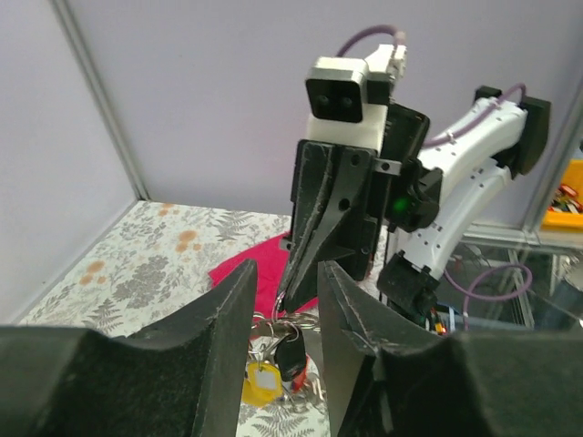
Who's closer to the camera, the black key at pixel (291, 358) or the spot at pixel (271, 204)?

The black key at pixel (291, 358) is closer to the camera.

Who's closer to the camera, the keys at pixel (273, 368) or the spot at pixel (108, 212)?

The keys at pixel (273, 368) is closer to the camera.

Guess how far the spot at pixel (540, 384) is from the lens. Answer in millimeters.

It's roughly 31 millimeters from the lens.

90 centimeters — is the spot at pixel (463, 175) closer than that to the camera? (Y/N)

Y

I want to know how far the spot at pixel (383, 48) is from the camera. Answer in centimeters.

That's 24.8 centimeters.

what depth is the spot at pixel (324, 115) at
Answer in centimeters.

It's 26.2 centimeters away.

